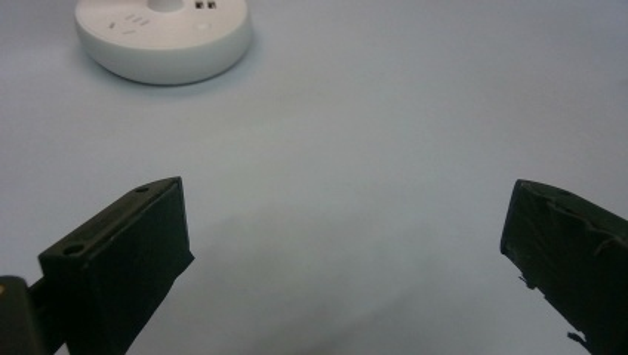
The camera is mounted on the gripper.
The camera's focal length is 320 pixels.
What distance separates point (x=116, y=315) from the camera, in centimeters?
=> 6.3 centimeters
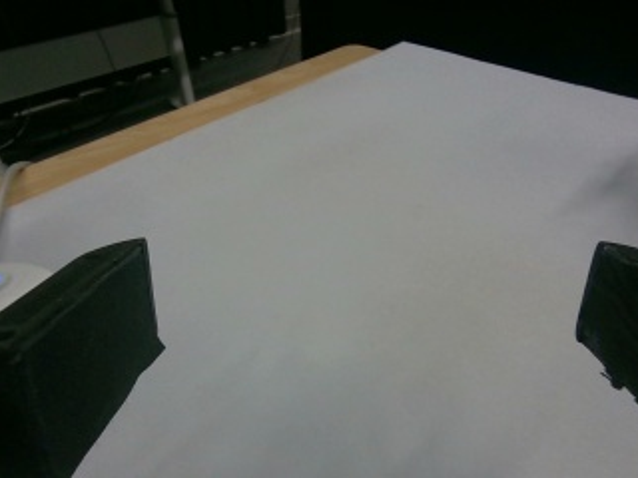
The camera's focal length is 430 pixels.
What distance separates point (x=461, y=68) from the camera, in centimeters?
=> 56.1 centimeters
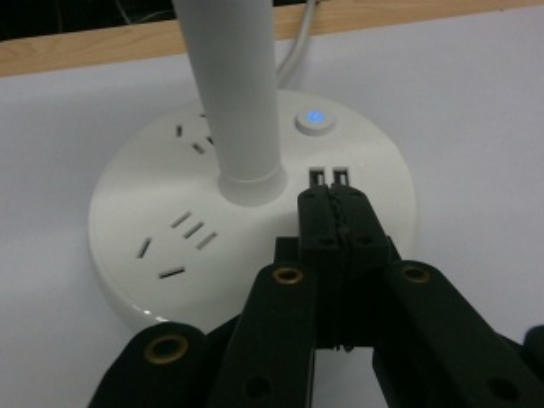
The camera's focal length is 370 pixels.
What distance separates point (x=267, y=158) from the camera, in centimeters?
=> 11.7 centimeters
